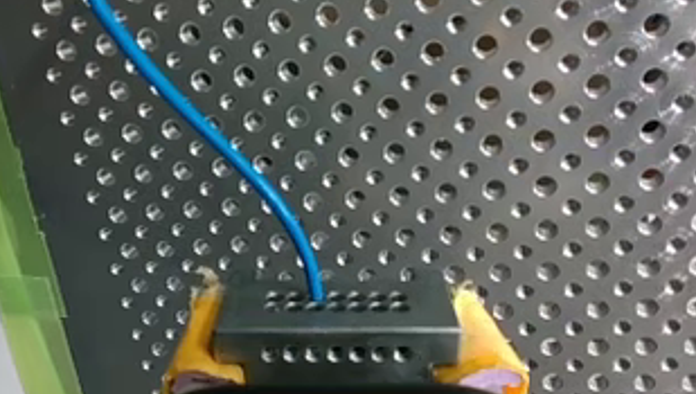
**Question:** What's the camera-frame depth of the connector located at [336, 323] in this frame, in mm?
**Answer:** I'd say 111 mm.

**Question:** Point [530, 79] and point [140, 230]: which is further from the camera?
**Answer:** Point [140, 230] is deeper.

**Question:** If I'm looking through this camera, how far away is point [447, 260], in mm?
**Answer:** Somewhere near 307 mm.

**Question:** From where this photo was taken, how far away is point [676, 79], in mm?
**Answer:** About 260 mm from the camera.

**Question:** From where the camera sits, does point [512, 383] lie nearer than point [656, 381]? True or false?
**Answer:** true

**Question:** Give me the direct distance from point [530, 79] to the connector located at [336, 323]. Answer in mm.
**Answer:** ~186 mm

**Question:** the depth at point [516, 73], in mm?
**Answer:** Estimated at 271 mm.

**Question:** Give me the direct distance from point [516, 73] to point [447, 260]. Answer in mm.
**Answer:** That's roughly 88 mm.

